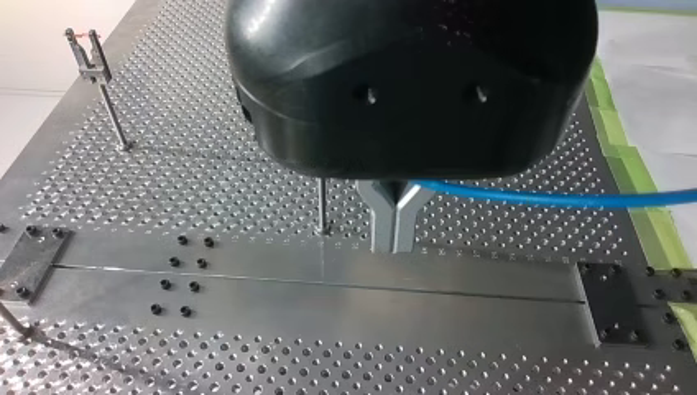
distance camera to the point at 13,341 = 486 millimeters
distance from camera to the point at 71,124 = 709 millimeters
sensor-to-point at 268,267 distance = 554 millimeters
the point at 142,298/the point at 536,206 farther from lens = the point at 536,206
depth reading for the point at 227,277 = 544 millimeters
